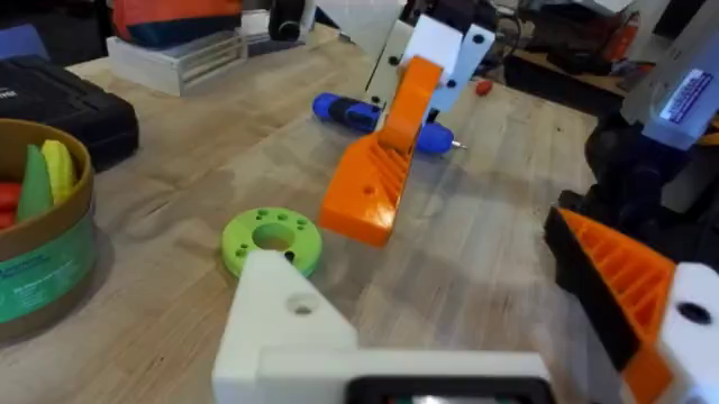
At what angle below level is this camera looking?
36 degrees
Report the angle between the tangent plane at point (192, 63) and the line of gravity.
13 degrees
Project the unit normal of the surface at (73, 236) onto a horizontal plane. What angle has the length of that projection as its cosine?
5 degrees
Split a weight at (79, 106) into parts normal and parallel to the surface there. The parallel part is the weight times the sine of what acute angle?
2 degrees
